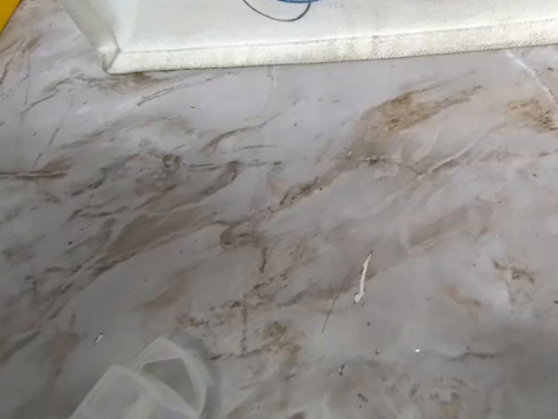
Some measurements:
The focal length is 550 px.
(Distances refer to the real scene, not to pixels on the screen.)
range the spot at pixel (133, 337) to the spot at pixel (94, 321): 2 cm.
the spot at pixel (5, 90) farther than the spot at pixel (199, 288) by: 15 cm.
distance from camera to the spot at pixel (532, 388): 16 cm.
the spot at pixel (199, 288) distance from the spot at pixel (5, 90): 22 cm.
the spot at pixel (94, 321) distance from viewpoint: 27 cm.
